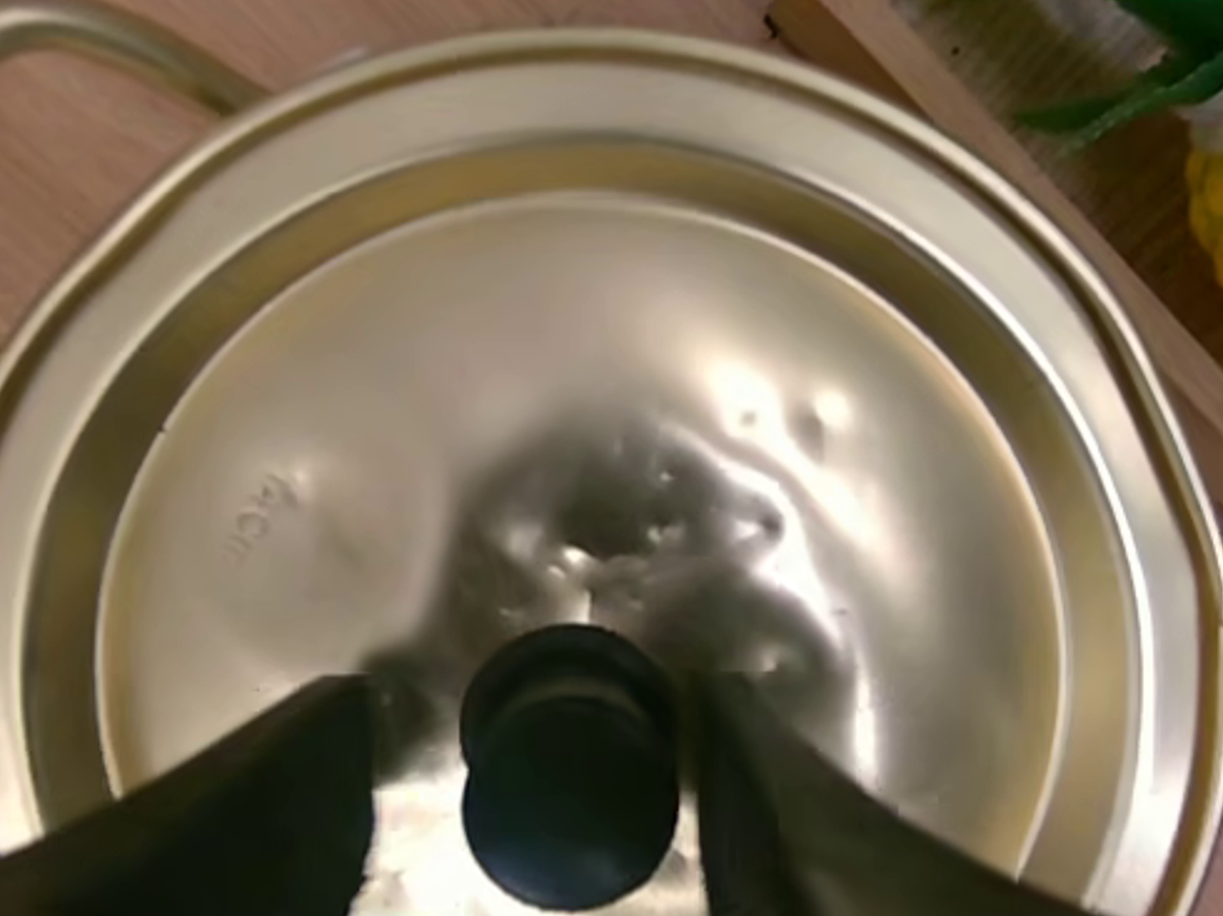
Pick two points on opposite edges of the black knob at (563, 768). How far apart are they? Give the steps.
Real size ≈ 2.1 cm
Endpoints: (467, 768), (680, 768)
Size in the image = 680 − 467 = 213 px
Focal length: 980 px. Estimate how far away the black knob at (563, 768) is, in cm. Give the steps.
Depth = focal length × real size ÷ size in the image = 980 × 2.1 ÷ 213 = 9.7 cm
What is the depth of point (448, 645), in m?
0.12
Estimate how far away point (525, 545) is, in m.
0.12
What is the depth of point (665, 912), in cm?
12.9
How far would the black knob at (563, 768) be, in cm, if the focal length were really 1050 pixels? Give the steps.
Depth = focal length × real size ÷ size in the image = 1050 × 2.1 ÷ 213 = 10.4 cm
